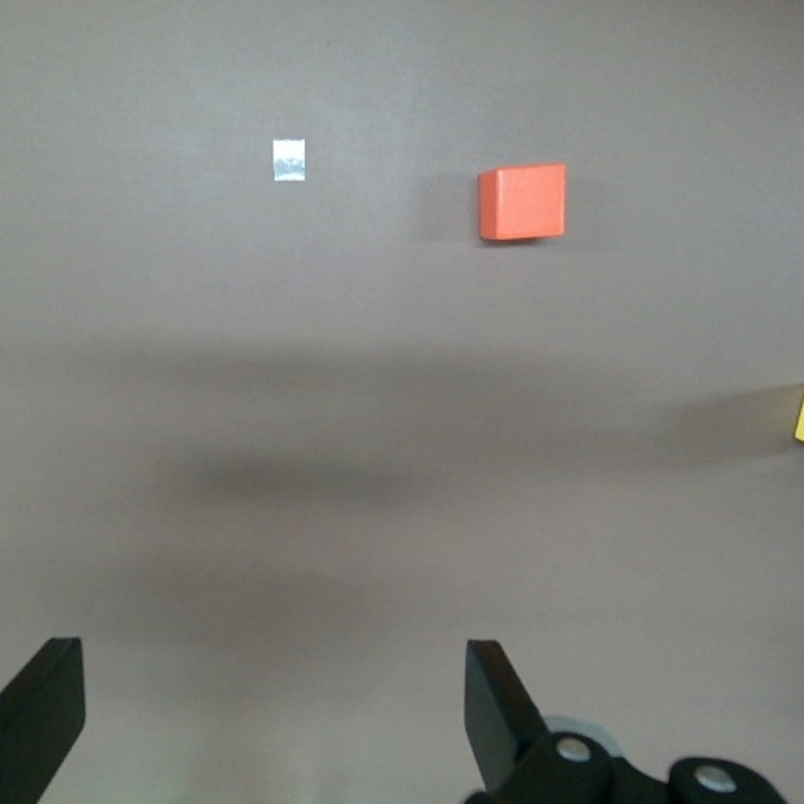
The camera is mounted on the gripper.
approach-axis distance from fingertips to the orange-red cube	31.7 centimetres.
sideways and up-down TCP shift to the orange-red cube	Right 15.6 centimetres, up 18.7 centimetres.
